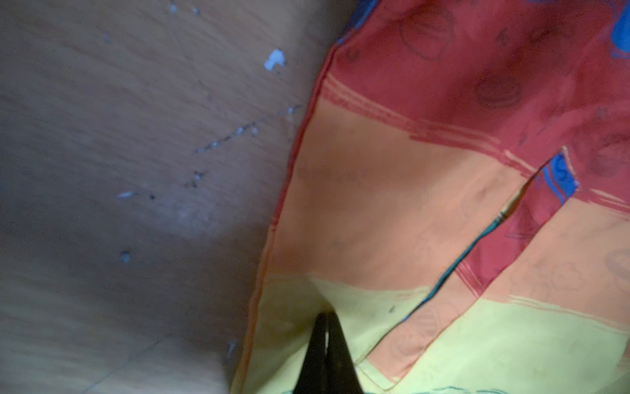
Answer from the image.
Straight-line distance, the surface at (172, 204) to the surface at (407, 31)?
about 9.1 centimetres
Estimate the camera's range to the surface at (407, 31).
about 6.9 centimetres
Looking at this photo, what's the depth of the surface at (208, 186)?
about 7.2 centimetres
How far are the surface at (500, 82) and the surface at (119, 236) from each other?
about 13.9 centimetres
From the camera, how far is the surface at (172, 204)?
about 7.1 centimetres
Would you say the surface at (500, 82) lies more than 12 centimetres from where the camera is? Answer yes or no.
no
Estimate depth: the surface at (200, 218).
about 7.4 centimetres
